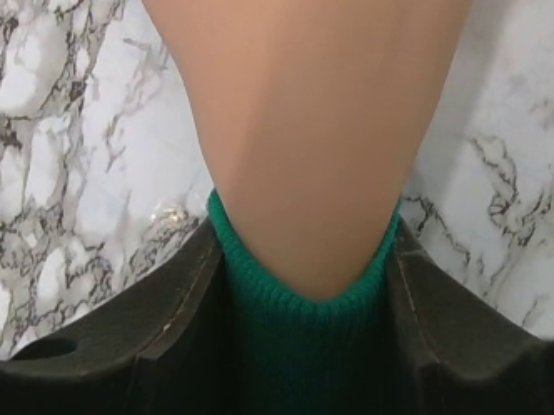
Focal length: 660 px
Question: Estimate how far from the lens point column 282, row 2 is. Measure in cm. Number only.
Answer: 10.5

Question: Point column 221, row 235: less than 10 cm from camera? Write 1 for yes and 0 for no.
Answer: 0

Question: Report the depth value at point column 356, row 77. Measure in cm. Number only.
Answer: 10.8

